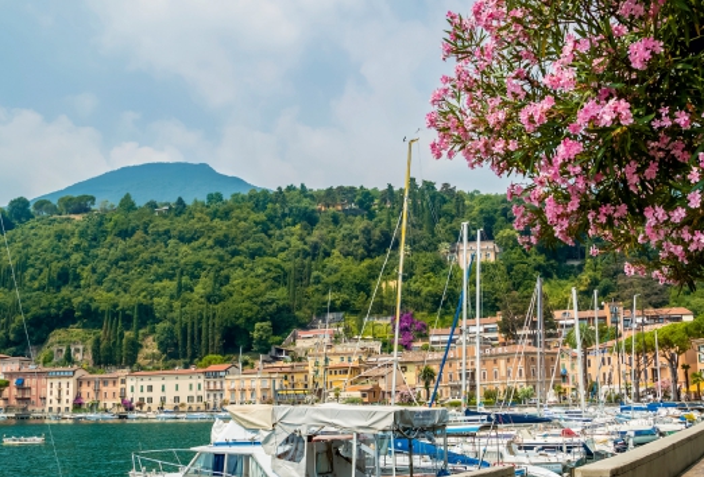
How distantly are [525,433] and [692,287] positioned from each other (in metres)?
41.8

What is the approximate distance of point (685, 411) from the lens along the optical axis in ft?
238

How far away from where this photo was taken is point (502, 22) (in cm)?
648

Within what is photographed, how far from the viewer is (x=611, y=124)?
5.21 m

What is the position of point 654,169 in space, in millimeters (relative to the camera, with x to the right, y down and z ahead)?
(1969, -450, 5514)

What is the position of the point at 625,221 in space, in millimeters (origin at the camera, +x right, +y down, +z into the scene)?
(2029, -124, 6286)

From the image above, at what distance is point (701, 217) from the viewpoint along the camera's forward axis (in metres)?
5.17

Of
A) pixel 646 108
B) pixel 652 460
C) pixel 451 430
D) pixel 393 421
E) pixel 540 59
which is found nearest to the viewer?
pixel 646 108

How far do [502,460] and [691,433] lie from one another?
11.9 meters

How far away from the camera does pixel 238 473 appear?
77.4 feet

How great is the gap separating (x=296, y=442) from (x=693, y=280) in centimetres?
1500

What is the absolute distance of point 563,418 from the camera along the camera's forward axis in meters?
54.7

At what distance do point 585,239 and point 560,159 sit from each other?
1.45 metres

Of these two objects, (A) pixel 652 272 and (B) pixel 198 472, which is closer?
(A) pixel 652 272

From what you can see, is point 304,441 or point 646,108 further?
point 304,441

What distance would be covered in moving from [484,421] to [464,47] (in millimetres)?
46360

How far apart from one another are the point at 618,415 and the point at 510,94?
58677 millimetres

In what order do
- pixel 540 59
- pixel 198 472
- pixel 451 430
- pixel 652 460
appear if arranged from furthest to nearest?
pixel 451 430 > pixel 198 472 > pixel 652 460 > pixel 540 59

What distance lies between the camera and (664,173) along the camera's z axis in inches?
221

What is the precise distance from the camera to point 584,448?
36149 mm

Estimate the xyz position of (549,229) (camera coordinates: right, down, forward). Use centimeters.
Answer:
(157, -7, 672)

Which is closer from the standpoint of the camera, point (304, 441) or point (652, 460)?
point (652, 460)

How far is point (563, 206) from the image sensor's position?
625cm
